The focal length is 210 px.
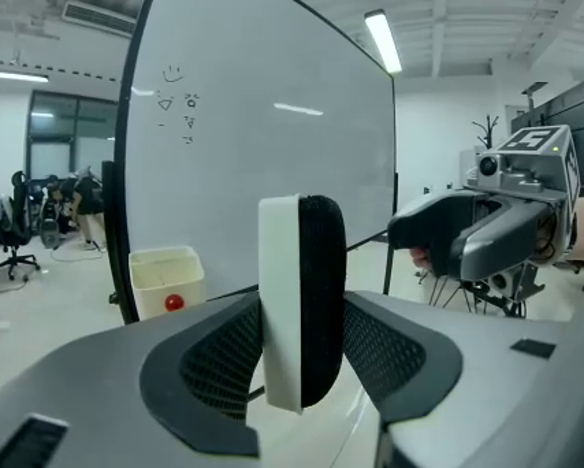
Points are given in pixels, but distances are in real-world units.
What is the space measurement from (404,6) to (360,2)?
46.7 centimetres

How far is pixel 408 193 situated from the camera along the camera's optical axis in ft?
9.661

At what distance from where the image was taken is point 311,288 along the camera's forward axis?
0.103m

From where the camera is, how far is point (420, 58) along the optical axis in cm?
192.1

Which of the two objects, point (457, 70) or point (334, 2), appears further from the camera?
point (457, 70)

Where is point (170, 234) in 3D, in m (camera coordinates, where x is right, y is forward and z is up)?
(-0.240, 0.383, -0.009)

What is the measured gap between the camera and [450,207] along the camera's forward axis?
0.151 metres

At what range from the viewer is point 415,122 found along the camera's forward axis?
102.78 inches

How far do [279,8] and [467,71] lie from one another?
3.611 m

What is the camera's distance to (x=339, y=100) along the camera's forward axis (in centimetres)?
62.1

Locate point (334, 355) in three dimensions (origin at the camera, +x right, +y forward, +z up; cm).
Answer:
(2.3, 11.4, -7.1)

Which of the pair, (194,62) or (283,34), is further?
(283,34)

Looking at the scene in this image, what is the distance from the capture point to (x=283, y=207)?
0.100m

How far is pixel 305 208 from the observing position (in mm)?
98

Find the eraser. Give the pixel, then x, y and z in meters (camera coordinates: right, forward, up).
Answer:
[300, 300], at (0.004, 0.104, -0.033)

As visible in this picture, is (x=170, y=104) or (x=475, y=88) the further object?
(x=475, y=88)

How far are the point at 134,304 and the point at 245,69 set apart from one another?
0.564 metres

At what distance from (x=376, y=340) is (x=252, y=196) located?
444 mm
